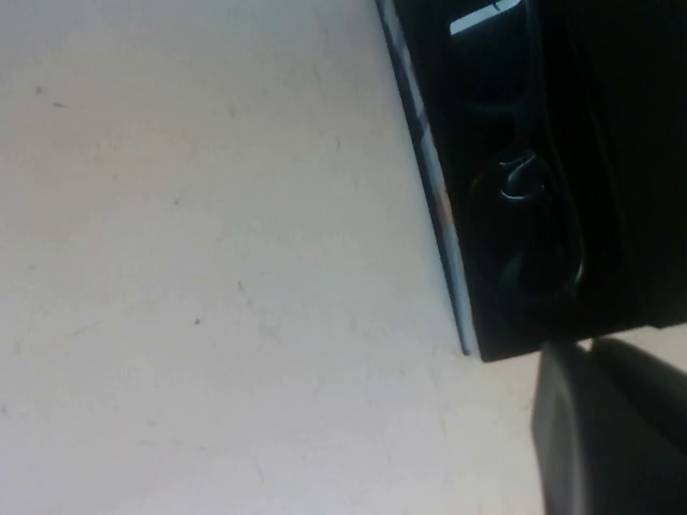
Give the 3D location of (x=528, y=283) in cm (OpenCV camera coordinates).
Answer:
(7.3, 0.5, 25.4)

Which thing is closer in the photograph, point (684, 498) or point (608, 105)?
point (684, 498)

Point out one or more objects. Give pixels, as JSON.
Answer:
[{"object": "glasses", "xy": [527, 225]}]

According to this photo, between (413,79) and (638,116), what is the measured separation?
0.089 meters

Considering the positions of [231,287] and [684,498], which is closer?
[684,498]

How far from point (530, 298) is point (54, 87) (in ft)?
0.738

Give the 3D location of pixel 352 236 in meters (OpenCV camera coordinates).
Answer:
(0.005, -0.015, 0.280)

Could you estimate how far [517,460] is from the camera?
26.9 cm

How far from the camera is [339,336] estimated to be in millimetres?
278

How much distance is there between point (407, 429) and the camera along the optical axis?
27.3 cm

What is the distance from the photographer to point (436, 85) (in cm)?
27.0

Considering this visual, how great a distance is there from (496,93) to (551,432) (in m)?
0.178

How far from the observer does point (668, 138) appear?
0.770ft

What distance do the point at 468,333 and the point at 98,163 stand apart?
0.581 ft

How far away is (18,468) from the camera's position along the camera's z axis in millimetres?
283

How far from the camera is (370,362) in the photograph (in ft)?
0.903

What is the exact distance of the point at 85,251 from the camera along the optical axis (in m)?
0.287
